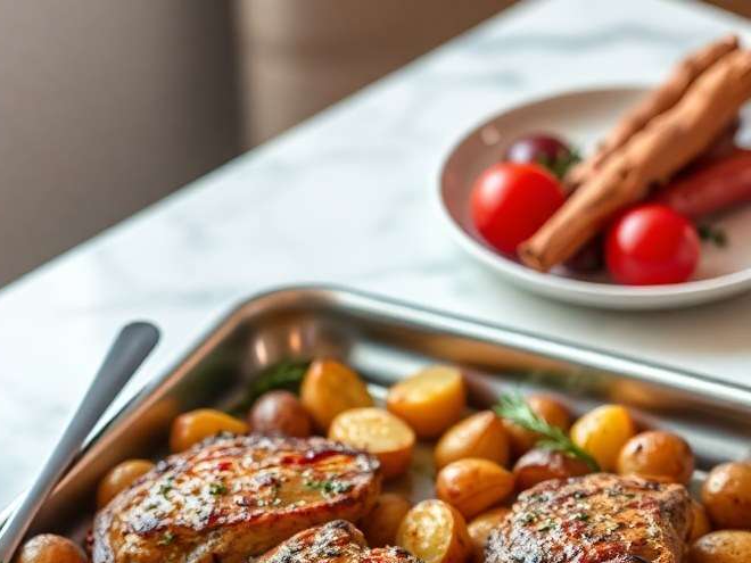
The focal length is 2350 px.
**Question:** The cinnamon stick at 652,106 — depth in centimetres? No need to be exact. Leave out the unit.
**Answer:** 131

**Question:** With the gripper opened to 3.1 centimetres, will the cinnamon stick at 652,106 fit between the fingers? (Y/N)
**Answer:** Y

